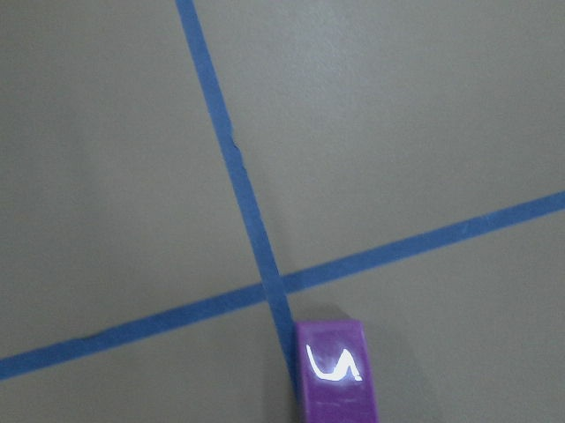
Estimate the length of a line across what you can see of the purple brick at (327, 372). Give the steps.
Physical size ≈ 3.1 cm
Opposite edges: (300, 375), (370, 369)
Apparent size = √((370 - 300)² + (375 - 369)²) = 70 px
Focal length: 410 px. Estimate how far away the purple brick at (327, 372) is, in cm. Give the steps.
Distance = focal length · physical size / apparent size = 410 · 3.1 / 70 = 18.2 cm
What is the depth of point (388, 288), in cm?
21.8
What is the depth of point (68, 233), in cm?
21.6
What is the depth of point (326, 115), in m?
0.234
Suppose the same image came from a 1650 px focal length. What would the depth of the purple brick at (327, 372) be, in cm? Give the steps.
Distance = focal length · physical size / apparent size = 1650 · 3.1 / 70 = 73.1 cm
